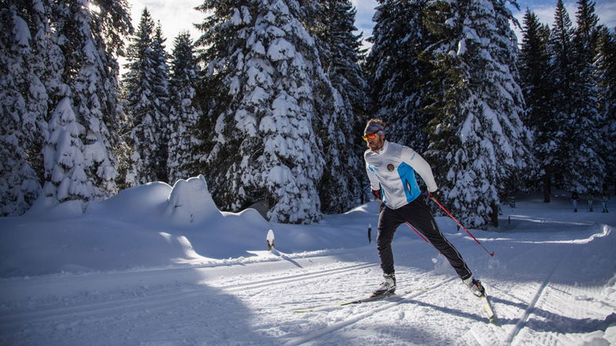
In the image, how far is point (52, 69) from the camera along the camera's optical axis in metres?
10.9

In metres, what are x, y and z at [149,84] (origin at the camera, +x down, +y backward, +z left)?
(-7.32, -27.91, 13.09)

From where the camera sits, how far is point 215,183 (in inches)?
541

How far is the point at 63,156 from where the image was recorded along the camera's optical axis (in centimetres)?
1059

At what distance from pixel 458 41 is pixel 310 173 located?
388 inches

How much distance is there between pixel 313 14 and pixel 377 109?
9673mm

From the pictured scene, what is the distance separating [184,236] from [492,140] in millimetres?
14137

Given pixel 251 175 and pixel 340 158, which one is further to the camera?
pixel 340 158

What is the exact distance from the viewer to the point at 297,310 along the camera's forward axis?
356cm

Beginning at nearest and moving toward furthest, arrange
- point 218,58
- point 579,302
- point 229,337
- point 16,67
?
1. point 229,337
2. point 579,302
3. point 16,67
4. point 218,58

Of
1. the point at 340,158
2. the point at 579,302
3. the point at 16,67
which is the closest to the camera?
the point at 579,302

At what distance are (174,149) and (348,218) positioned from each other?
1811 centimetres

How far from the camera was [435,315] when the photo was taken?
3334 mm

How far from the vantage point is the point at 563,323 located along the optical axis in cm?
304

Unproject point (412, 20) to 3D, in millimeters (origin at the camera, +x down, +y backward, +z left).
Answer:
(-9055, -20000, -6176)

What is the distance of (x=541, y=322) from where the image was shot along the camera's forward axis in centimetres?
308

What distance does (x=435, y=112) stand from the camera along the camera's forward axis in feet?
54.1

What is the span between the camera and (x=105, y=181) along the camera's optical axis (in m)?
11.8

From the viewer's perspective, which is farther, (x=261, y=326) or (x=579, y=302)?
(x=579, y=302)

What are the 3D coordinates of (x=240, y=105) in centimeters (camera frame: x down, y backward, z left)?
(-249, -1245, 249)

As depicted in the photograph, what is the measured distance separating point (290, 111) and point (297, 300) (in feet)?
30.2

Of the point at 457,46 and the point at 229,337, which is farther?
the point at 457,46

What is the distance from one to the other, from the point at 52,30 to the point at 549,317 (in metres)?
14.2
